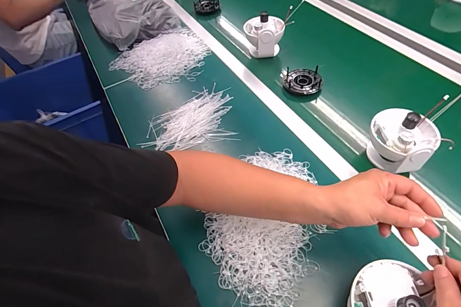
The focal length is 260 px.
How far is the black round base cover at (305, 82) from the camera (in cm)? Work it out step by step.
Opposite edges: (283, 80), (322, 80)
Actual size: about 10.7 cm
Size in the image = 322 - 283 = 39 px
Depth = focal length * actual size / size in the image = 260 * 10.7 / 39 = 71.3 cm
